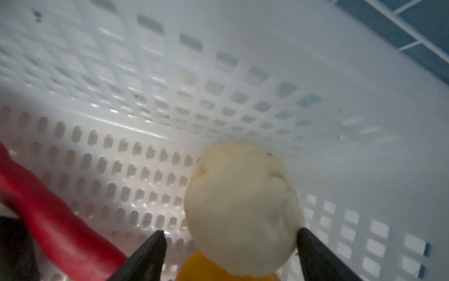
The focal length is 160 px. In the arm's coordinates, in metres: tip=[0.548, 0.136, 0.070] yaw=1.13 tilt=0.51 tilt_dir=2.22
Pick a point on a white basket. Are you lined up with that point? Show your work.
White basket: at (133, 82)
Where the gripper would land: (226, 237)
Gap right in the picture ≈ -0.045 m
Gap up in the picture ≈ 0.076 m
Picture right, in the arm's axes = (cos(yaw), sin(yaw)) = (cos(1.13), sin(1.13)) = (0.427, 0.904)
Picture up, in the arm's axes = (-sin(yaw), cos(yaw)) = (-0.904, 0.427)
Move = gap right × picture right + gap up × picture up = -0.045 × (0.427, 0.904) + 0.076 × (-0.904, 0.427) = (-0.088, -0.008) m
Target = tip + move = (0.548, 0.136) + (-0.088, -0.008) = (0.460, 0.128) m
Length of the move = √((-0.088)² + (-0.008)²) = 0.088 m
Lined up (within 0.02 m)? 0.088 ≥ 0.02, so no
